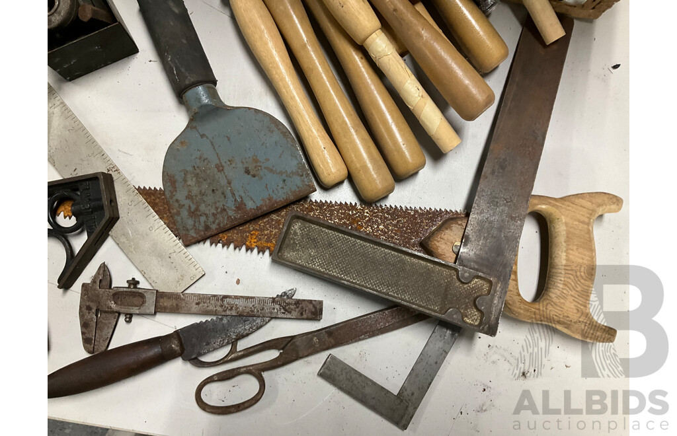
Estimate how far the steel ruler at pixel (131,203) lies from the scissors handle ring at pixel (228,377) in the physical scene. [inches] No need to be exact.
About 6 inches.
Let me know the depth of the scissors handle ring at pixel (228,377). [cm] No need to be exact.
Approximately 40 centimeters.
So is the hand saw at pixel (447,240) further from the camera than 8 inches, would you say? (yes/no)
yes
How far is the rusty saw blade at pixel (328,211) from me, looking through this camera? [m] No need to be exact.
It's 0.40 meters away.
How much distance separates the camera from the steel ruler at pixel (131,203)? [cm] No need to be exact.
I'd estimate 41 centimeters.
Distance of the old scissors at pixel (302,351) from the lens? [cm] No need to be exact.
Depth: 40 centimeters.
